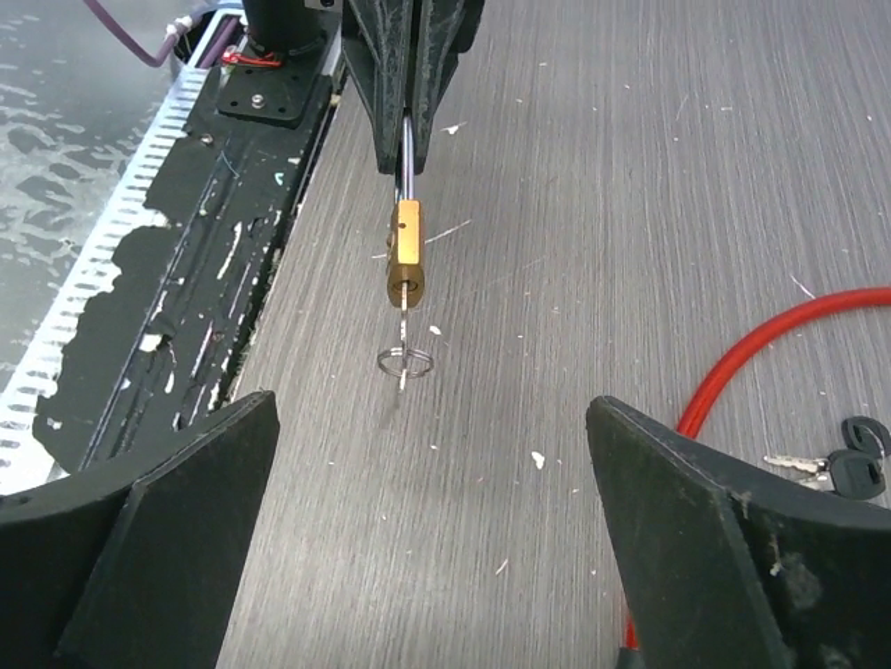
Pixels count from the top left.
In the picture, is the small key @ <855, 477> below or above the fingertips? below
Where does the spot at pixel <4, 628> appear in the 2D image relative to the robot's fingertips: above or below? below
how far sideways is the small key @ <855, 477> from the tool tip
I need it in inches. right by 9.7 in
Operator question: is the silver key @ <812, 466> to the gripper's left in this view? no
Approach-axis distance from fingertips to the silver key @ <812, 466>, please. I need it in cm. 7.2 cm
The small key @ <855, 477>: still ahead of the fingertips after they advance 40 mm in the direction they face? yes
